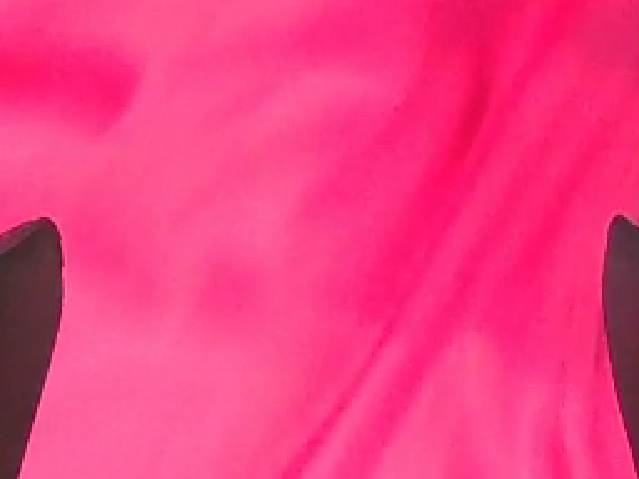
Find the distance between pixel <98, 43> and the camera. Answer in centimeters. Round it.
about 25 cm
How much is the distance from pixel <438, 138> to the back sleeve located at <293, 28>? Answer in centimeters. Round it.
about 4 cm
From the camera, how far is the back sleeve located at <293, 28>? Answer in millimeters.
about 233 mm
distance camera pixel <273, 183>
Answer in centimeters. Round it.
about 25 cm
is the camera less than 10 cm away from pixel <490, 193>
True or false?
false
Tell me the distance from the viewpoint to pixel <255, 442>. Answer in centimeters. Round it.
about 29 cm
